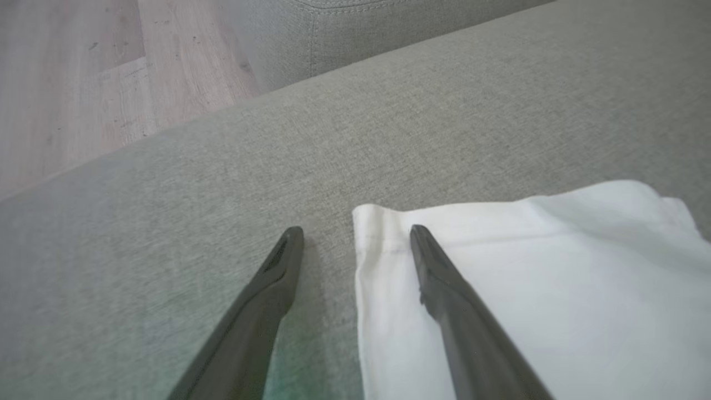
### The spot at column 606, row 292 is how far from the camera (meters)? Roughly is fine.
Approximately 0.09 m

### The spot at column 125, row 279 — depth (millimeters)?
Approximately 102 mm

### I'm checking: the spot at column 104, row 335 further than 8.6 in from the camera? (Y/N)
N

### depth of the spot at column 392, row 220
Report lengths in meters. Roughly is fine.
Approximately 0.11 m

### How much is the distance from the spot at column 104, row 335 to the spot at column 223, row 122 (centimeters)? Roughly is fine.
Approximately 11 cm

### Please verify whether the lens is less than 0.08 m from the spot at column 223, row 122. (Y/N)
N

